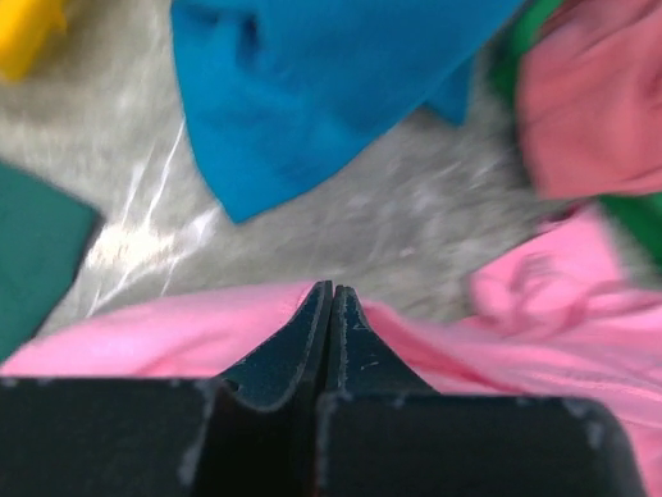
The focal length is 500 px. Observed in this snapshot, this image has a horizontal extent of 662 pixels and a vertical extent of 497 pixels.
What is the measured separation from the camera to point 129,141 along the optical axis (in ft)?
0.883

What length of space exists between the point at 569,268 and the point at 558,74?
0.120 m

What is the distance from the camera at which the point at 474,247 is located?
32.1 centimetres

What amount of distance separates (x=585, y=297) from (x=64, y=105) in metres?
0.316

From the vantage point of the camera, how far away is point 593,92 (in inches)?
10.61

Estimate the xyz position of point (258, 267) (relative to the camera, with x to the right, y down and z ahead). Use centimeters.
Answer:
(-4.0, 1.0, 28.0)

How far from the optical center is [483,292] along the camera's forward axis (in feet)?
1.000

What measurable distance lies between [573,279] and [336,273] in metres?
0.149

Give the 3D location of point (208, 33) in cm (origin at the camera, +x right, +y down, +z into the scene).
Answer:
(-6.6, -11.5, 26.8)

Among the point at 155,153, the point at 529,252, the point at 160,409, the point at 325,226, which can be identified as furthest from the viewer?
the point at 529,252

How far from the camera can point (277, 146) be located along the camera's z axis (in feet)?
0.907

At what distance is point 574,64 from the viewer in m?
0.267

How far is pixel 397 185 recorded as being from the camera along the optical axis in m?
0.311

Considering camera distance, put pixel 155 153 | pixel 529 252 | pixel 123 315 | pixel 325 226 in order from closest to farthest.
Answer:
1. pixel 123 315
2. pixel 155 153
3. pixel 325 226
4. pixel 529 252

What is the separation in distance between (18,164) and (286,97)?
0.451 feet

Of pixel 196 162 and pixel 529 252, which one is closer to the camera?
pixel 196 162

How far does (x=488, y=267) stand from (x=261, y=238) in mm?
146

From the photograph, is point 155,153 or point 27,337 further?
point 155,153

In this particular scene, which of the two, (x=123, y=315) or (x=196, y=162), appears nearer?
(x=123, y=315)

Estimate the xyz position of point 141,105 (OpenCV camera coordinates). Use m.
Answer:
(-0.102, -0.077, 0.273)

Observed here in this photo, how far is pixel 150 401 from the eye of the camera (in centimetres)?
3.4

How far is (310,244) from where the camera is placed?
29.0 centimetres

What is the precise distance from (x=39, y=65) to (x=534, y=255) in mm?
304
